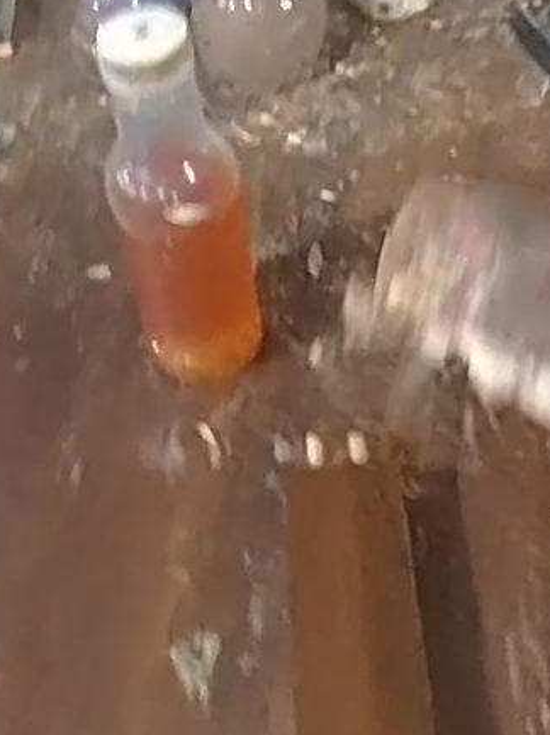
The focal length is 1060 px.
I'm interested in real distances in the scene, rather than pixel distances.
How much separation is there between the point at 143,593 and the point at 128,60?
0.799 ft

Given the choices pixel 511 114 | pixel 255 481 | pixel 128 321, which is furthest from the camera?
pixel 511 114

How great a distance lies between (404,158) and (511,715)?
1.140ft

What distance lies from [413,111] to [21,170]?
0.260 metres

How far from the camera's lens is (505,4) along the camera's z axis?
0.753 m

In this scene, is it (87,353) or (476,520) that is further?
(87,353)

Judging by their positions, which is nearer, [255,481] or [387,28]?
[255,481]

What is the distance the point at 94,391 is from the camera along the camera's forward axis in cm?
57.2

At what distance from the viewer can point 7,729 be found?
0.470 meters

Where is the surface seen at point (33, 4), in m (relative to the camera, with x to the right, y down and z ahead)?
(-0.189, -0.284, 0.803)

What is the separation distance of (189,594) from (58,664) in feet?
0.218

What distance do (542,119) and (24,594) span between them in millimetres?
426

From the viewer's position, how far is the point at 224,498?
1.744 ft

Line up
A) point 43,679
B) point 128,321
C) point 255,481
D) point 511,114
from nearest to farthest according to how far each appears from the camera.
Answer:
point 43,679 < point 255,481 < point 128,321 < point 511,114

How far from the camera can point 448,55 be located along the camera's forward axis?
0.726 m

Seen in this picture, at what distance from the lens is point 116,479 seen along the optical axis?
54.0 cm

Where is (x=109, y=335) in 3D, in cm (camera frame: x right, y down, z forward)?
(-9.4, -1.9, 59.6)

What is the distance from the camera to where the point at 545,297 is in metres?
0.457

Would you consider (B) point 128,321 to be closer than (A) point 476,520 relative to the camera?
No

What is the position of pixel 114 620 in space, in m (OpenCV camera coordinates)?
(-0.074, 0.116, 0.496)

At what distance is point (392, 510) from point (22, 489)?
185mm

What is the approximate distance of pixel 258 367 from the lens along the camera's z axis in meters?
0.576

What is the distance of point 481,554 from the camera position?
0.503m
